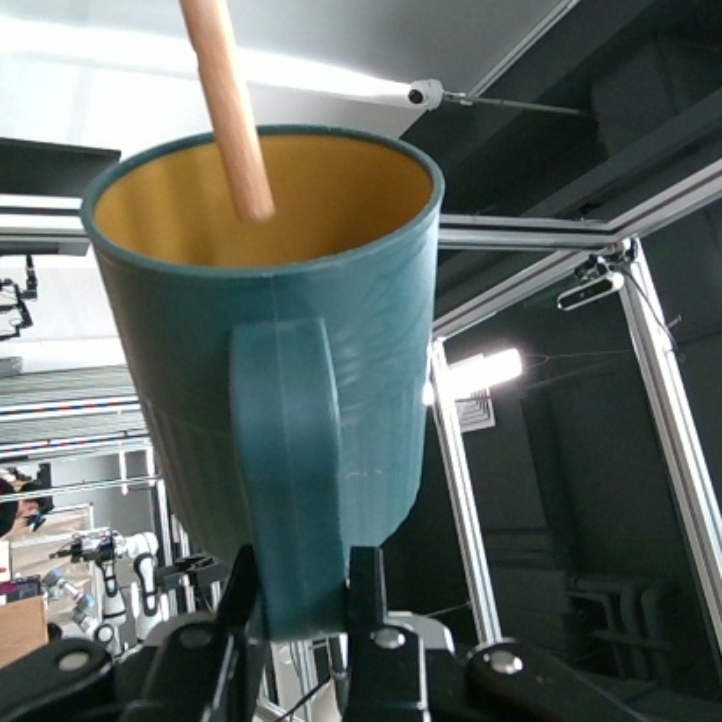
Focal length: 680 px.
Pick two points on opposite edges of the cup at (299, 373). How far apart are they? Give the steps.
Real size ≈ 6.7 cm
Opposite edges: (147, 420), (429, 333)
Size in pixels = √((429 − 147)² + (420 − 333)²) = 295 px
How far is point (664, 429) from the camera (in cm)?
102.4
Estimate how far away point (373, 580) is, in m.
0.142
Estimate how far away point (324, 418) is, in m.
0.118
